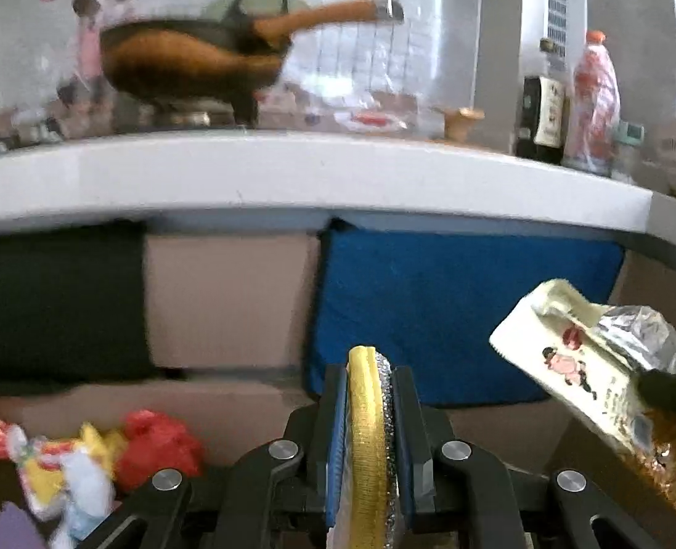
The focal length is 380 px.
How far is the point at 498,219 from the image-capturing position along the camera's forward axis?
1.131 feet

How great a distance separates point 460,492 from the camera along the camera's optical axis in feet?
0.221

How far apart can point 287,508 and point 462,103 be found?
95.8 centimetres

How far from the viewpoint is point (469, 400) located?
16.00 inches

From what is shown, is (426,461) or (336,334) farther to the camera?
(336,334)

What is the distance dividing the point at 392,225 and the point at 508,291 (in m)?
0.141

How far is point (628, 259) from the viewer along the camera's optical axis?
39.2 cm

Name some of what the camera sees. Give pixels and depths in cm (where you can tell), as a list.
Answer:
- black cloth (7,304)
- white kitchen counter (303,180): 27.1 cm
- wok (193,56): 38.0 cm
- blue cloth (458,309): 35.6 cm

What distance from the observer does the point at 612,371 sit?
0.532ft

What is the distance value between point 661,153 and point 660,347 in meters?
0.425

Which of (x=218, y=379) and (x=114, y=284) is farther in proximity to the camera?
(x=218, y=379)

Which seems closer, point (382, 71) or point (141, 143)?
point (141, 143)

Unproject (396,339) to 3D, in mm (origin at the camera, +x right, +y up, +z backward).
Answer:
(55, -62, -354)

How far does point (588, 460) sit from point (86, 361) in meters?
0.673

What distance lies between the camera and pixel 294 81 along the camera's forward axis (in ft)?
2.498

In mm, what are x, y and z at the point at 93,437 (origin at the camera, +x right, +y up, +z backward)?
(-276, -179, -331)

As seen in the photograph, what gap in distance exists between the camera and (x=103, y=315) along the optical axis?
0.955 ft

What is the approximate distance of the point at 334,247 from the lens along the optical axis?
0.313m
